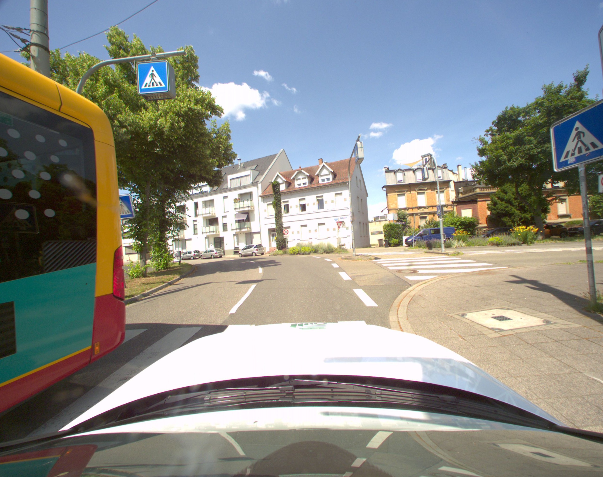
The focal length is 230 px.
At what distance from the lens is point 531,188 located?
1798 centimetres

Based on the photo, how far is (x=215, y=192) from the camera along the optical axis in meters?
38.3

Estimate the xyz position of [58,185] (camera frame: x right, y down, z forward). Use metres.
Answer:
(-2.89, -0.59, 2.64)

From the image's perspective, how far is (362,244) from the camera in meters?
32.5

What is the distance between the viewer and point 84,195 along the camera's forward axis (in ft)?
8.29

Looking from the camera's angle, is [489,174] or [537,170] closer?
[537,170]

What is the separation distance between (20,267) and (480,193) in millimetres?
37598

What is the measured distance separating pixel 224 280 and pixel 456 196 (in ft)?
122

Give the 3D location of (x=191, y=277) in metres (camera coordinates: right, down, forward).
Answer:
(-5.31, 1.86, 10.46)

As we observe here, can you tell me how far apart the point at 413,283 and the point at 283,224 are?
21.3m

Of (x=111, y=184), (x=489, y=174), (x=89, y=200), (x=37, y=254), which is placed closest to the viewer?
(x=37, y=254)

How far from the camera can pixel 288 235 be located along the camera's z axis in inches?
1019

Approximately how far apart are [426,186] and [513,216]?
32.1ft

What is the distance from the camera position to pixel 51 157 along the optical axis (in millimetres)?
3005

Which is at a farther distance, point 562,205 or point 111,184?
point 562,205

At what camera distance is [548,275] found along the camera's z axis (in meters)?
6.00

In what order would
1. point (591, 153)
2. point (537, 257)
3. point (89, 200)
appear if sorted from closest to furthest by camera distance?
point (89, 200), point (591, 153), point (537, 257)

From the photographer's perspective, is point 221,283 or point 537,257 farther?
point 537,257

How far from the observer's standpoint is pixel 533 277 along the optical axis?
5.82m

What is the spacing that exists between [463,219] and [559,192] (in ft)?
54.0

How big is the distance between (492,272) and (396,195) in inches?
954

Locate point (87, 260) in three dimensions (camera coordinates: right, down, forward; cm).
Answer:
(-219, 23, 226)

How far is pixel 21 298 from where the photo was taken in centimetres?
180
